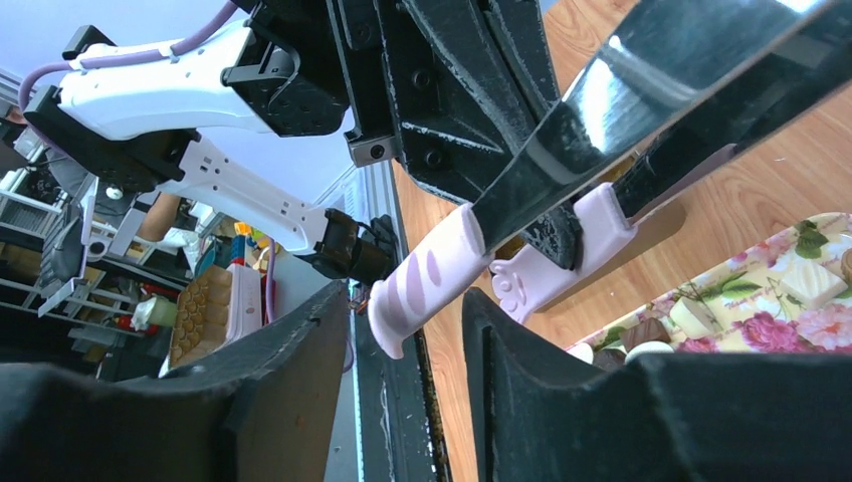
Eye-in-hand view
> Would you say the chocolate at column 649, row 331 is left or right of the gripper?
Right, as far as I can tell.
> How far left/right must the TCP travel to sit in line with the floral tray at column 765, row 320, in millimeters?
Close to 260 millimeters to the right.
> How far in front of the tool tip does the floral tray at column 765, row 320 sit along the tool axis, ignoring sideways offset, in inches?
2.9 inches along the approach axis.
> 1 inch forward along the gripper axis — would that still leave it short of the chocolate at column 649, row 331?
yep
